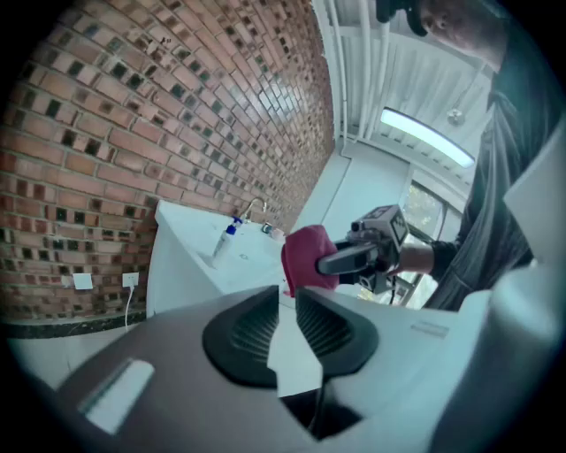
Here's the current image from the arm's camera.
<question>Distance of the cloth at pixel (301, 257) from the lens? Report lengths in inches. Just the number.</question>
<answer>7.4</answer>
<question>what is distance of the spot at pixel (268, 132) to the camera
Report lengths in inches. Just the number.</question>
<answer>29.9</answer>
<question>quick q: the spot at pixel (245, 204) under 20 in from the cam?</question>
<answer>no</answer>
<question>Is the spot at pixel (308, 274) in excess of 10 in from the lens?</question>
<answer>no</answer>
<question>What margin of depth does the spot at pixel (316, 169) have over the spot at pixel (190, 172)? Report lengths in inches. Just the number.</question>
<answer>49.1</answer>
